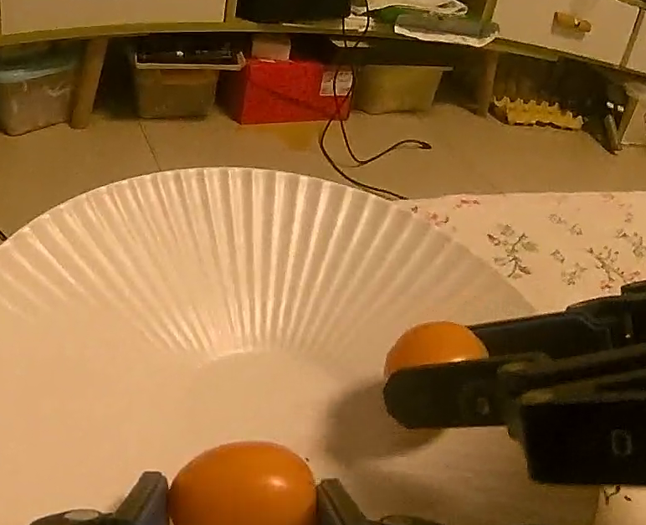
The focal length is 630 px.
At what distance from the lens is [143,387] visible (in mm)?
203

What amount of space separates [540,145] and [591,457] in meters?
1.373

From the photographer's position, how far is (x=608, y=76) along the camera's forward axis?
4.810 feet

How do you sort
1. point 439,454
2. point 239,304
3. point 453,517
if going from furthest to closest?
point 239,304 → point 439,454 → point 453,517

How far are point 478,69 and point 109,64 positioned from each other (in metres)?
0.802

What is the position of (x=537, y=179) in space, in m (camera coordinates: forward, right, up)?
(1.212, 0.438, 0.176)

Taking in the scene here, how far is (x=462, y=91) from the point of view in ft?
4.680

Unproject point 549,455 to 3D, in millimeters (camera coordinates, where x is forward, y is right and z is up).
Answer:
(115, 46, -37)

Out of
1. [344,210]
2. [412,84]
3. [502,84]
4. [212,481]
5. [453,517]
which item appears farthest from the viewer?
[502,84]

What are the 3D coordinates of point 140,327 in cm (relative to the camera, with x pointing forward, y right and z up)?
(21.6, -6.5, -2.3)

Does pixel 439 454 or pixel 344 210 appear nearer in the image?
pixel 439 454

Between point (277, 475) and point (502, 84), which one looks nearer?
point (277, 475)

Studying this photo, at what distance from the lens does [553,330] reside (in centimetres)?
19.5

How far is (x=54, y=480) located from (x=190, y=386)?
0.068m

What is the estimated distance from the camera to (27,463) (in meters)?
0.150

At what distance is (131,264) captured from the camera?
22.5 cm

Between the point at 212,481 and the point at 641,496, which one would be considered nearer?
the point at 212,481

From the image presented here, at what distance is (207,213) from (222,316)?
0.044 meters

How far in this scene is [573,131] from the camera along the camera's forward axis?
1.511 m

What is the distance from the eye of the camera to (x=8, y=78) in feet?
2.922

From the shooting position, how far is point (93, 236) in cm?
22.0

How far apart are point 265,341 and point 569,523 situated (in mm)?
130

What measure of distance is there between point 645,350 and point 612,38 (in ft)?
4.874
